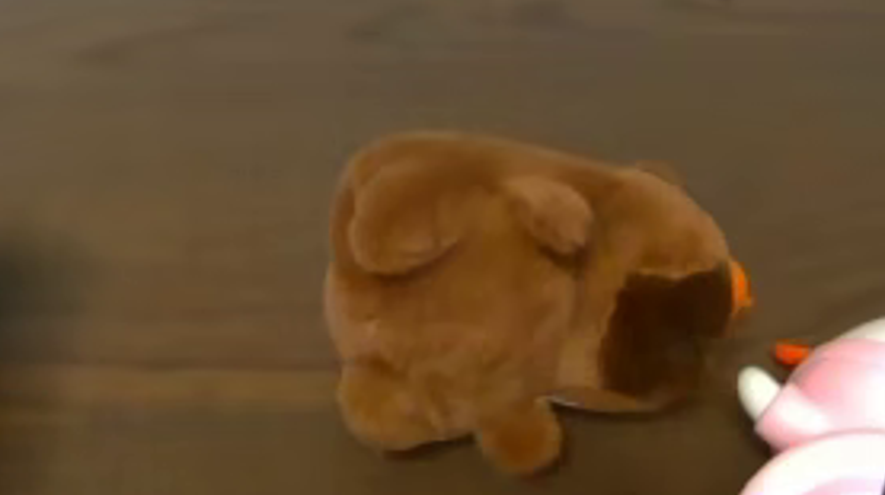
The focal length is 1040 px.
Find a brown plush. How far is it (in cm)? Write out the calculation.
Location: (515, 295)
Edge pixels: (328, 274), (724, 345)
Size in pixels = √((724 - 328)² + (345 - 274)²) = 402 px
Actual size ≈ 11.3 cm
Depth = focal length · actual size / size in pixels = 1040 · 11.3 / 402 = 29.2 cm
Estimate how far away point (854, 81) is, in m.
0.47
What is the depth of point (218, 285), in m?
0.37
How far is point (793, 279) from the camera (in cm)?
35.8
